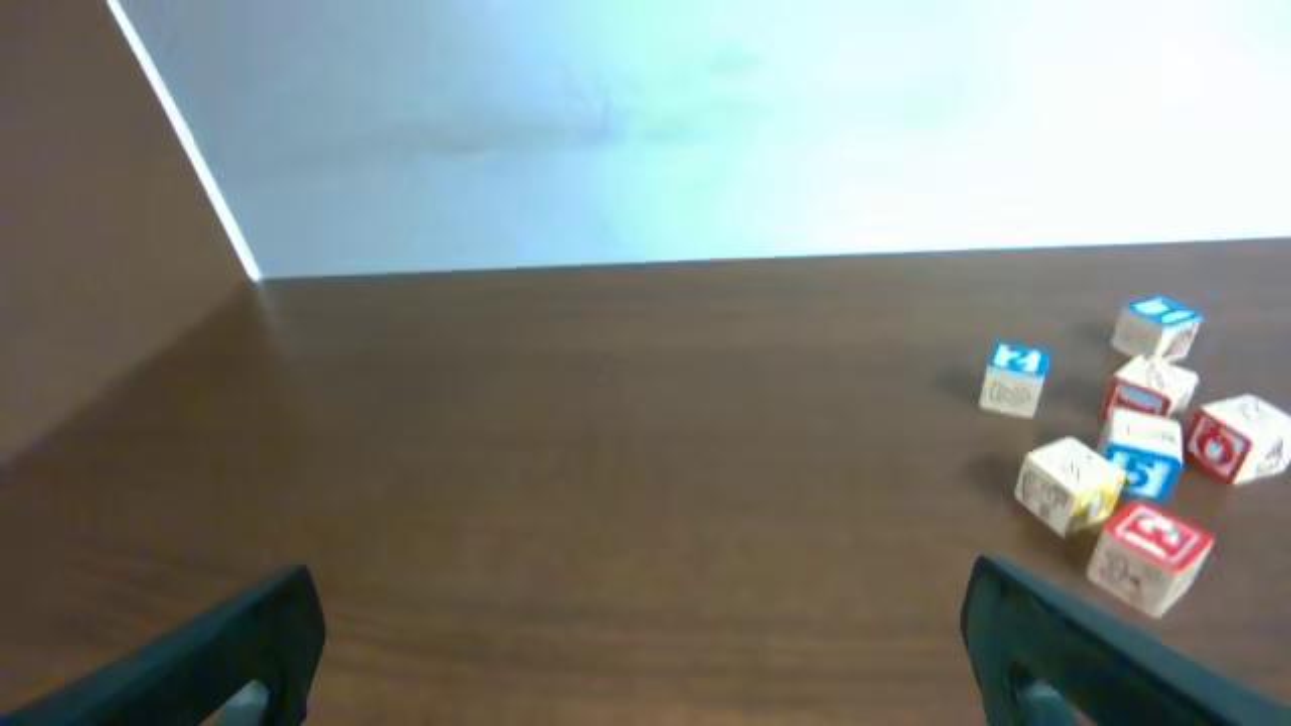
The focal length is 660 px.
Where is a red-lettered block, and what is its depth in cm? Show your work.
Location: (1154, 547)
Edges: (1125, 602), (1169, 515)
Apparent span = sqrt((1169 - 1125)^2 + (602 - 515)^2) = 97 px
True span ≈ 4.2 cm
Distance from the camera = focal length * true span / apparent span = 660 * 4.2 / 97 = 28.6 cm
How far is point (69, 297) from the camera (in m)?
0.514
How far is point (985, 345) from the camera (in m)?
0.456
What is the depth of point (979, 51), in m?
0.491
